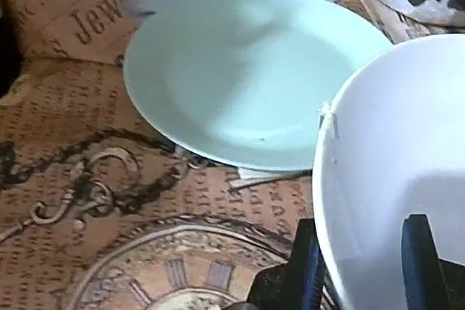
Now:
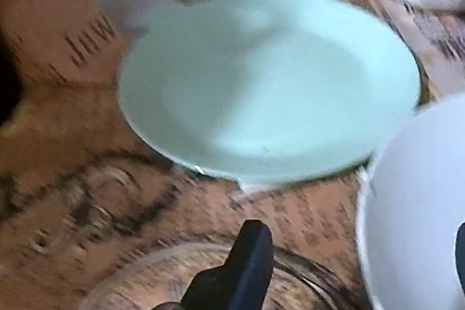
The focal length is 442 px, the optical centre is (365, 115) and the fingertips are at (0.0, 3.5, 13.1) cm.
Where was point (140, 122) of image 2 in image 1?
[143, 103]
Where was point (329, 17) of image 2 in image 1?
[324, 19]
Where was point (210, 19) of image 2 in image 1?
[213, 8]
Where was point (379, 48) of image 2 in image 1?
[370, 53]
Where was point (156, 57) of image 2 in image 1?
[161, 41]
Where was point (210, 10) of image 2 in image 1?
[213, 0]
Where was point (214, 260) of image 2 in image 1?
[215, 243]
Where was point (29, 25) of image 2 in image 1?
out of view
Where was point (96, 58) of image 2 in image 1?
[101, 37]
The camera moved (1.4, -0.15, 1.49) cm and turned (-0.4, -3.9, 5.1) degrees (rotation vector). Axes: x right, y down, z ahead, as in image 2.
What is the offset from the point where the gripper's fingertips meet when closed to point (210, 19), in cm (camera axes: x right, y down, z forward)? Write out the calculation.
Match in image 1: (213, 8)
Lens distortion: large, but it has little effect on this depth
With the camera's turn undone = (213, 8) rotated by (0.4, 3.9, -5.1) degrees = (237, 19)
Shift in x = 237 - 210 = 27 px
Pixels from centre = 237 - 365 = -128 px
Depth = (focal length * move right - pixels from centre * move ahead) / shift = (442 * 1.4 - (-128) * 1.49) / 27 = (618.8 - (-190.72)) / 27 = 809.52 / 27 = 30.0 cm
Right of the camera: about -11.2 cm
Down from the camera: about -7.0 cm
From the fingertips = (right, down, depth) - fingertips = (-11.2, -7.0, 30.0) - (0.0, 3.5, 13.1) = (-11.2, -10.5, 16.9) cm
Between the fingers? no
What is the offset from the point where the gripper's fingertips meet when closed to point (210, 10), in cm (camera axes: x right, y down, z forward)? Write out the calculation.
Match in image 1: (213, 0)
Lens distortion: large, but it has little effect on this depth
With the camera's turn undone = (213, 0) rotated by (0.4, 3.9, -5.1) degrees = (236, 12)
Shift in x = 236 - 210 = 26 px
Pixels from centre = 236 - 365 = -129 px
Depth = (focal length * move right - pixels from centre * move ahead) / shift = (442 * 1.4 - (-129) * 1.49) / 26 = (618.8 - (-192.21)) / 26 = 811.01 / 26 = 31.2 cm
Right of the camera: about -11.7 cm
Down from the camera: about -8.0 cm
From the fingertips = (right, down, depth) - fingertips = (-11.7, -8.0, 31.2) - (0.0, 3.5, 13.1) = (-11.7, -11.5, 18.1) cm
Between the fingers? no
